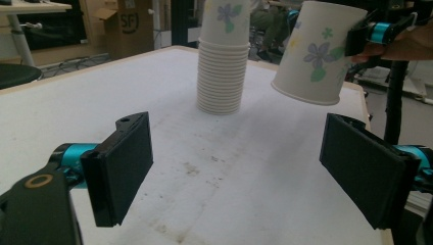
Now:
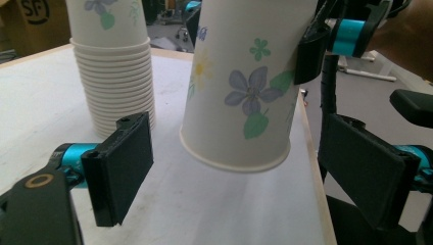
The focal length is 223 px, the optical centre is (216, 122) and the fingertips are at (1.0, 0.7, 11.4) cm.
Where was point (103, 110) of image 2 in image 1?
[210, 90]
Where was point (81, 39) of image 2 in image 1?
[208, 38]
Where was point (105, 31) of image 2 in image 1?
[226, 34]
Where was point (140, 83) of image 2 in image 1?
[238, 73]
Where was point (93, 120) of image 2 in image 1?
[198, 98]
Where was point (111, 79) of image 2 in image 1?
[222, 67]
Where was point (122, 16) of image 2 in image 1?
[238, 25]
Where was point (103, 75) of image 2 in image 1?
[218, 64]
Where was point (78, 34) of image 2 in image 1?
[207, 35]
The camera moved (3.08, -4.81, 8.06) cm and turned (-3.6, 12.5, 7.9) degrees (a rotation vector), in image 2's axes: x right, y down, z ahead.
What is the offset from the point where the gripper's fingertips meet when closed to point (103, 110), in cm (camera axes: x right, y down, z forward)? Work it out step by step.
Same point in image 1: (210, 90)
Lens distortion: small
Without the rotation = (210, 90) rotated by (3.6, -12.5, -7.9) degrees = (154, 79)
Parallax in x = 154 - 103 = 51 px
Pixels from centre = 154 - 216 = -62 px
Depth = (focal length · move right - pixels from centre · move ahead) / parallax = (223 · 3.08 - (-62) · 8.06) / 51 = (686.84 - (-499.72)) / 51 = 1186.56 / 51 = 23.3 cm
Right of the camera = (x - centre x) · depth / focal length = (103 - 216) · 23.3 / 223 = -11.8 cm
Down from the camera = (y - centre y) · depth / focal length = (110 - 122) · 23.3 / 223 = -1.3 cm
From the fingertips = (right, down, depth) - fingertips = (-11.8, -1.3, 23.3) - (1.0, 0.7, 11.4) = (-12.8, -2.0, 11.9) cm
Is that point where the fingertips would close? no
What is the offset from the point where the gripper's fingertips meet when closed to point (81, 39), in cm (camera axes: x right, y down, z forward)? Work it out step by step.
Same point in image 1: (208, 38)
Lens distortion: small
Without the rotation = (208, 38) rotated by (3.6, -12.5, -7.9) degrees = (144, 23)
Parallax in x = 144 - 81 = 63 px
Pixels from centre = 144 - 216 = -72 px
Depth = (focal length · move right - pixels from centre · move ahead) / parallax = (223 · 3.08 - (-72) · 8.06) / 63 = (686.84 - (-580.32)) / 63 = 1267.16 / 63 = 20.1 cm
Right of the camera ≈ -12.3 cm
Down from the camera ≈ -7.6 cm
From the fingertips = (right, down, depth) - fingertips = (-12.3, -7.6, 20.1) - (1.0, 0.7, 11.4) = (-13.3, -8.3, 8.7) cm
Is that point where the fingertips would close? no
